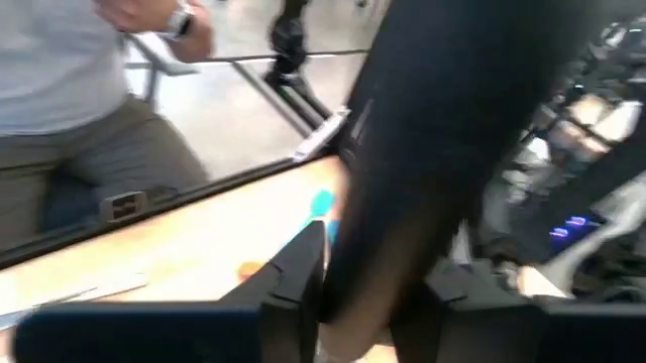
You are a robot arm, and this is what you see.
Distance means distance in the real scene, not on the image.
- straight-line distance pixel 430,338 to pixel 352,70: 128.1 in.
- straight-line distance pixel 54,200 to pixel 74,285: 16.2 in.
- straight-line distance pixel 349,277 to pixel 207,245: 17.2 in.
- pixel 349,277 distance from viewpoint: 2.7 in.
